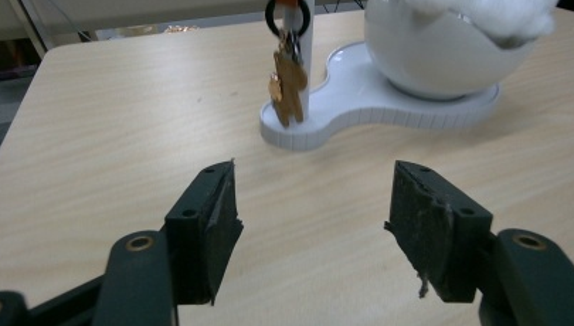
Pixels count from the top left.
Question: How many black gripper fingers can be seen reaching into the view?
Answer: There are two black gripper fingers.

Question: Which is closer: the surface at (374,104), the surface at (474,16)?
Answer: The surface at (474,16)

Question: What's the depth to the surface at (288,145)?
Answer: 234 mm

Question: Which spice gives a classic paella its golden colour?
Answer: Saffron

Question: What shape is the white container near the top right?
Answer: It is rounded, like a bowl or an egg with its top open.

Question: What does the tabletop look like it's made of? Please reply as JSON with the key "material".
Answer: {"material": "wood or wood-effect laminate"}

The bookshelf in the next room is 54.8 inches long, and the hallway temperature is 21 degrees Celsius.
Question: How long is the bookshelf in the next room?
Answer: The bookshelf is 54.8 inches long.

Question: Which is closer: the surface at (95,53), the stand located at (359,99)?
Answer: The stand located at (359,99)

